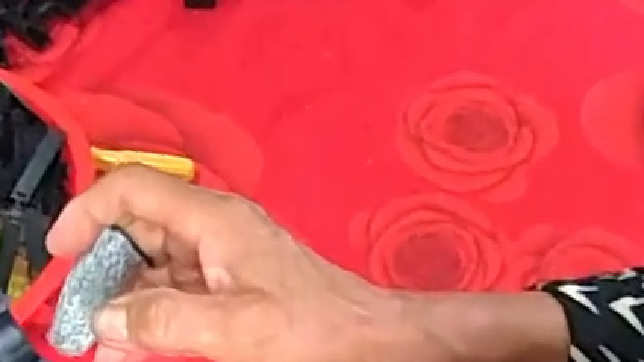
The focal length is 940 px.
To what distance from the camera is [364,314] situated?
337 mm

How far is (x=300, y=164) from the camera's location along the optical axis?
2.045 ft

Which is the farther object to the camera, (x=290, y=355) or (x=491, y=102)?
(x=491, y=102)

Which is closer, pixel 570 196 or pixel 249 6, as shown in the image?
pixel 570 196

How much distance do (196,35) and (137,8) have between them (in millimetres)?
55

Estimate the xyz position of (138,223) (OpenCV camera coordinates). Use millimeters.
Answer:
(-70, 16, 357)

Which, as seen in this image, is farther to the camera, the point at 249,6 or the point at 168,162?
the point at 249,6

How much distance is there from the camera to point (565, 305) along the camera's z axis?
0.385 metres

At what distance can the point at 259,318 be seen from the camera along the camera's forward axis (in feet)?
1.049

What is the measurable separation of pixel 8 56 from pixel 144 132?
13.4 cm

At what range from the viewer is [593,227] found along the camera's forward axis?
0.589 meters

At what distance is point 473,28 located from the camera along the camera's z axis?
2.365ft

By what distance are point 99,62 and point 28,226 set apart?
20.2 centimetres

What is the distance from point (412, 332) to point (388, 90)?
0.349 meters

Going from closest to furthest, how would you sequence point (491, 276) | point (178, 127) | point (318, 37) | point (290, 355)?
1. point (290, 355)
2. point (491, 276)
3. point (178, 127)
4. point (318, 37)

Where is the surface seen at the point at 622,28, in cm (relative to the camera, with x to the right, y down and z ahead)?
(22.4, -11.4, 72.2)

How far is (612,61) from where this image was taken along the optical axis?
2.279ft

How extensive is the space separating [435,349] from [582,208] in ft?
0.927

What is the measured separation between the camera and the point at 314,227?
0.596 metres

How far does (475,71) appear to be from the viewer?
68.5 centimetres

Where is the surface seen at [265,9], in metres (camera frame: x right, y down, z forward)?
(-0.044, -0.133, 0.736)

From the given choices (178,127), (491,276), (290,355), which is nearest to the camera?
(290,355)

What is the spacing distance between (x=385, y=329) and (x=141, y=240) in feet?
0.330
